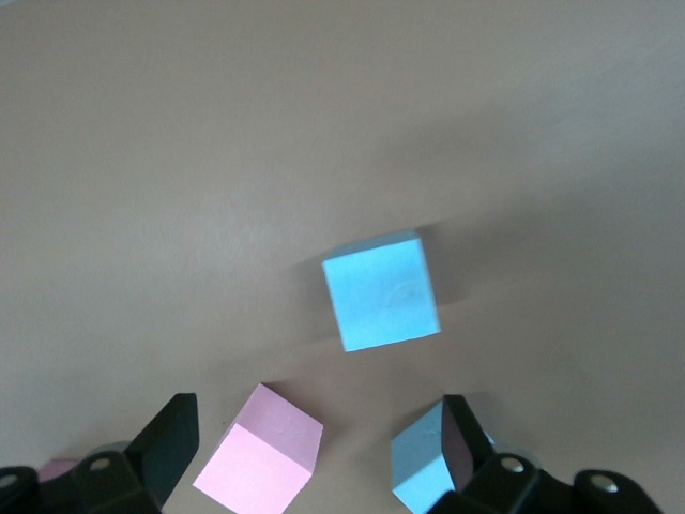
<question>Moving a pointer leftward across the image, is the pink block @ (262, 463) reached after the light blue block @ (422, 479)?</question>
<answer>yes</answer>
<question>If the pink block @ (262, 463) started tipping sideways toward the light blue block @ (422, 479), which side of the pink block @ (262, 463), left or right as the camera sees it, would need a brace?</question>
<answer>right</answer>
